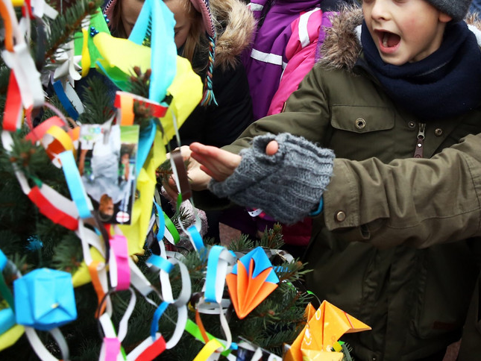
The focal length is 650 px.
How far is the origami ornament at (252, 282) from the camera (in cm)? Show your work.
Endpoints: (259, 246), (240, 318)
Actual span ≈ 17.1 cm
Span in the image = sqrt((259 - 240)^2 + (318 - 246)^2) = 74 px
Depth = focal length * actual span / span in the image = 650 * 17.1 / 74 = 150.2 cm
